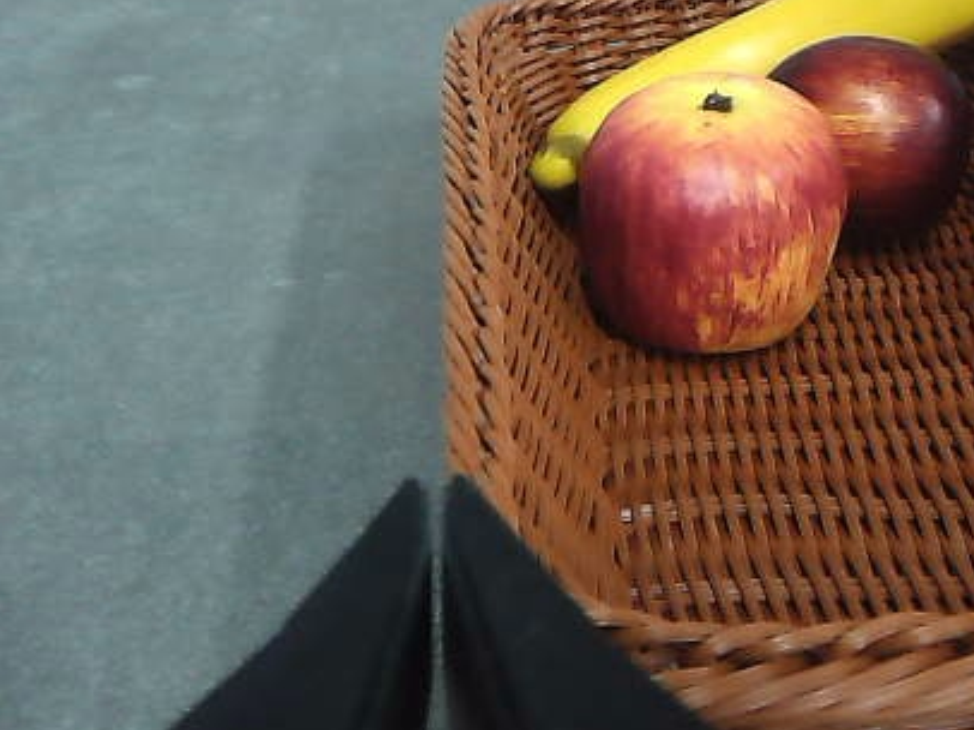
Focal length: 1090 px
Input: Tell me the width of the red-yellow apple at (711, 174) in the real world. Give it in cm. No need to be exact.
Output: ~7 centimeters
